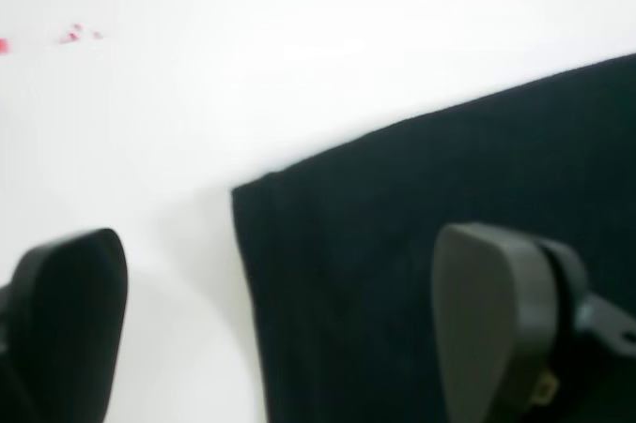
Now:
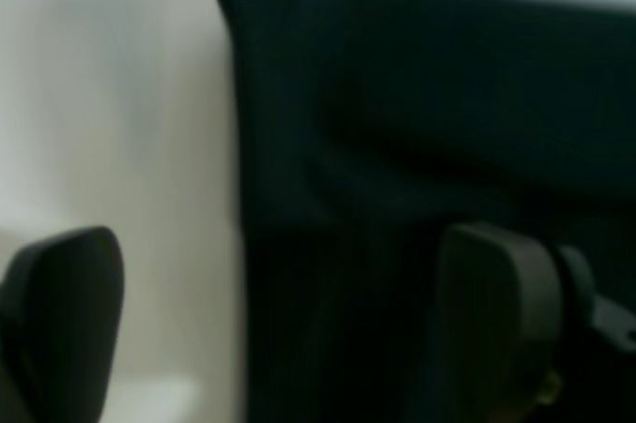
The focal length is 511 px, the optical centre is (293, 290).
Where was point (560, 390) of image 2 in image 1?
on the gripper
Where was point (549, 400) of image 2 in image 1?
on the gripper
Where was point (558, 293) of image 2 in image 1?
on the gripper
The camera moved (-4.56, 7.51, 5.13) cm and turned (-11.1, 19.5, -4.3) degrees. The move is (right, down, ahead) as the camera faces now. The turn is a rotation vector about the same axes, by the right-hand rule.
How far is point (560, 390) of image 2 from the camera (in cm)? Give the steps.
Match in image 1: it moves with the camera, so can't triangulate
Estimated depth ≈ 7.8 cm
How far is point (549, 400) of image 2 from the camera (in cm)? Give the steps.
Match in image 1: it moves with the camera, so can't triangulate
Estimated depth ≈ 7.9 cm
